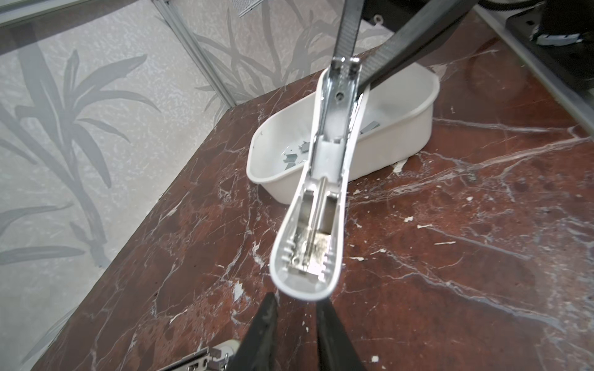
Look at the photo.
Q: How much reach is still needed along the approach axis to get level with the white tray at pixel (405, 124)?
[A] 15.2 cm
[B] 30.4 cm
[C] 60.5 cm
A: A
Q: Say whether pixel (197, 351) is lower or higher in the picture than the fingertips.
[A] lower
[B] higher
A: A
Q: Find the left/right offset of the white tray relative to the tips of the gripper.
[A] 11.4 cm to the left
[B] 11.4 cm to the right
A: B
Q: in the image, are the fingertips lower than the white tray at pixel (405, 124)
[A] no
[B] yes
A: B
